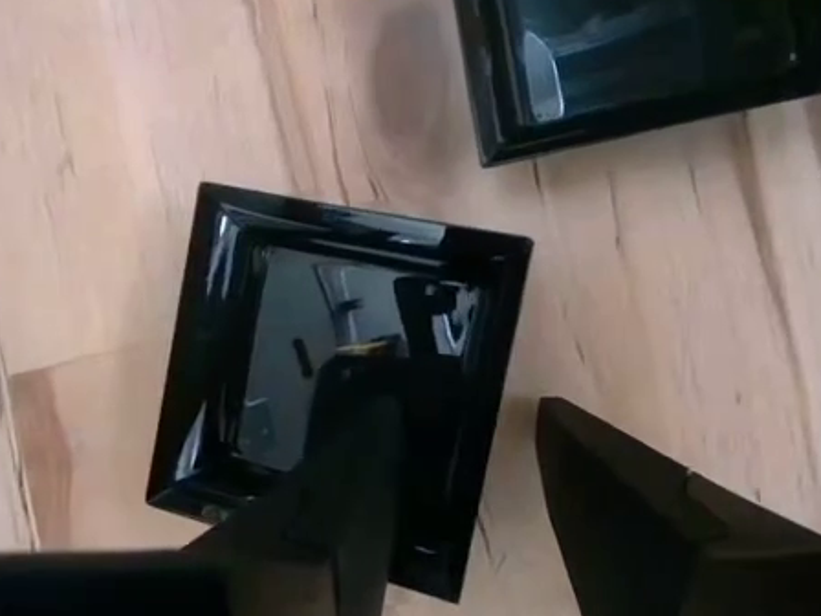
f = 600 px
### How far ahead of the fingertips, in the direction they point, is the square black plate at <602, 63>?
about 9 millimetres

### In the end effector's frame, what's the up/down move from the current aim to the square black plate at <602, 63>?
up: 61 millimetres

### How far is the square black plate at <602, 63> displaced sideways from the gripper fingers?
right: 19 millimetres

